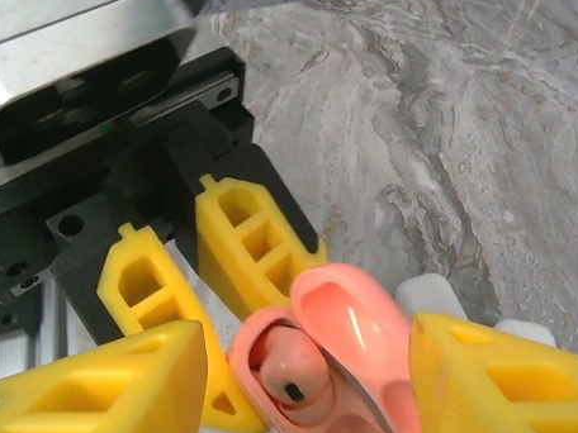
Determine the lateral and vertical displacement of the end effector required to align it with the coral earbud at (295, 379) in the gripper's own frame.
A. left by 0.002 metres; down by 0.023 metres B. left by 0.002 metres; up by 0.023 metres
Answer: A.
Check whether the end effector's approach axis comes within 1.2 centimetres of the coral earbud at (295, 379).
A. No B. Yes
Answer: A.
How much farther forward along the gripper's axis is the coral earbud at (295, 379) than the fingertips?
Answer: 0.011 metres
